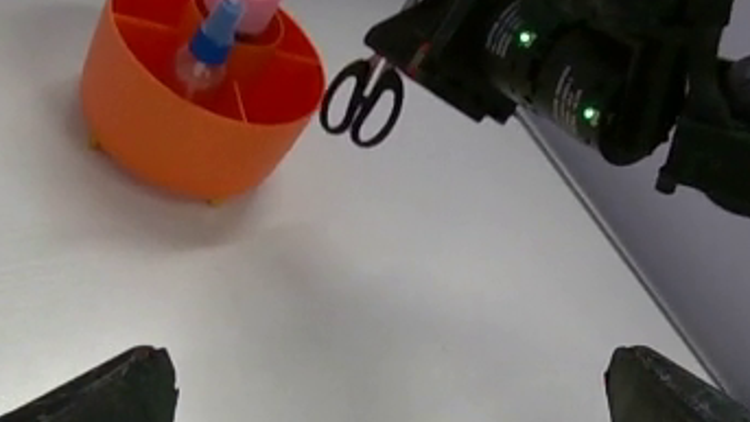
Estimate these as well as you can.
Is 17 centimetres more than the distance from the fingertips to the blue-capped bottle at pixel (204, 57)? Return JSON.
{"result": false}
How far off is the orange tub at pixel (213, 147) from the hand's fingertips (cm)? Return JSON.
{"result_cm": 40.8}
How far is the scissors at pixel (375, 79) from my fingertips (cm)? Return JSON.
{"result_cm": 41.1}
